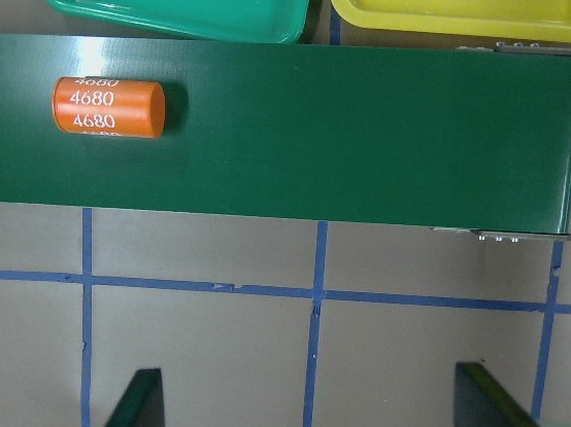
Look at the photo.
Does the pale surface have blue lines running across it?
Yes, blue lines cross it in a grid.
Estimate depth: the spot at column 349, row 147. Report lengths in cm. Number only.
41.0
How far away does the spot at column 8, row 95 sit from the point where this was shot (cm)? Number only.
41.2
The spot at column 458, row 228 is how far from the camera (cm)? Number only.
41.9
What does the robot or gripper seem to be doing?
It may be getting ready to pick up or move an object, but nothing is being held, so the exact task isn't clear.
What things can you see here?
There is an orange cylinder printed with numbers on a dark green surface, parts of a green tray and a yellow tray, a pale floor with blue lines, and two dark gripper tips at the bottom.
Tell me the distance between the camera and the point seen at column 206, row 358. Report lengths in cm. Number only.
51.7
